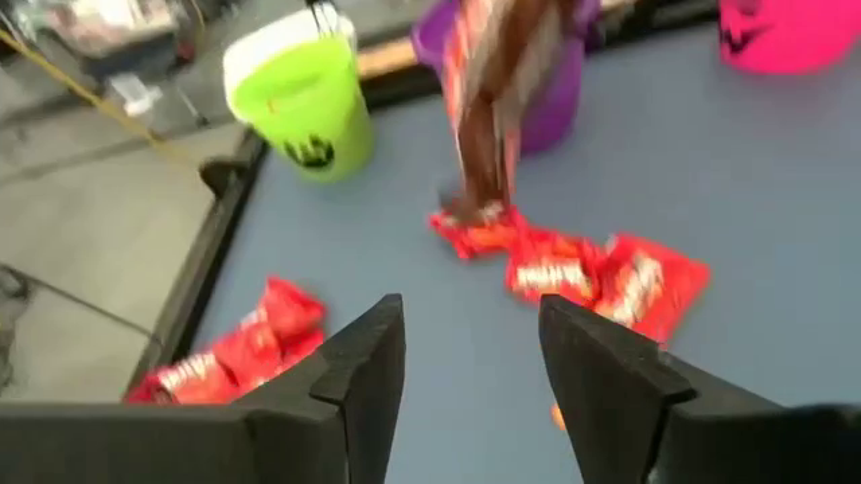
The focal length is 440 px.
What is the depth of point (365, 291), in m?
0.41
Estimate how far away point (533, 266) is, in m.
0.35
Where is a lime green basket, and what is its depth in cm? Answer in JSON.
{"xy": [315, 102], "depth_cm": 45.2}
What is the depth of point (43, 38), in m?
2.30
